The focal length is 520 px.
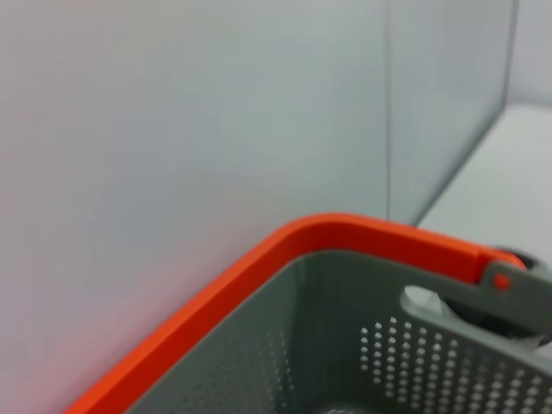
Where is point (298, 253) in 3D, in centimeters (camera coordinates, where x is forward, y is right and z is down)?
(34.0, 1.8, 2.8)

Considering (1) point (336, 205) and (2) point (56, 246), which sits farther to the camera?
(1) point (336, 205)

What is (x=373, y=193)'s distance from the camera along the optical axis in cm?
49.3

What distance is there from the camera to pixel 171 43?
248 millimetres

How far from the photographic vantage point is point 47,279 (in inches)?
9.17

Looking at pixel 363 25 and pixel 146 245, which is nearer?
pixel 146 245

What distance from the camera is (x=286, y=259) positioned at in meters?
0.34

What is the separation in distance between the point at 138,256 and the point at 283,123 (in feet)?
0.43

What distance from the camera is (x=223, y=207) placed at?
317mm

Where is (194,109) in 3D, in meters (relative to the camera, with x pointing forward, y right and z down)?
(0.273, -0.039, -0.052)

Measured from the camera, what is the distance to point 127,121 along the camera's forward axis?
0.24 meters

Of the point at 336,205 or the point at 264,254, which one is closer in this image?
the point at 264,254

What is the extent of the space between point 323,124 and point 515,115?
1.656 ft

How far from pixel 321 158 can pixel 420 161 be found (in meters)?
0.21

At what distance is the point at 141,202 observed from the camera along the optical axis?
0.26 metres

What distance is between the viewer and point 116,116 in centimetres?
23.6

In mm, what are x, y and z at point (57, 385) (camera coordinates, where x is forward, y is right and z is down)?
(256, -103, 85)

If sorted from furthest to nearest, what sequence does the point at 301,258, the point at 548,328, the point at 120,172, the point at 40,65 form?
1. the point at 301,258
2. the point at 548,328
3. the point at 120,172
4. the point at 40,65

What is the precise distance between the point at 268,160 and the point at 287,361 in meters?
0.15

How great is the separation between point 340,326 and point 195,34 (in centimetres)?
22.7

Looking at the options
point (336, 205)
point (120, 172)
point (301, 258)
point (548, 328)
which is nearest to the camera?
point (120, 172)

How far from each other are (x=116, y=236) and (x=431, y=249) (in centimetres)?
17.8

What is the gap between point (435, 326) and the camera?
1.124ft
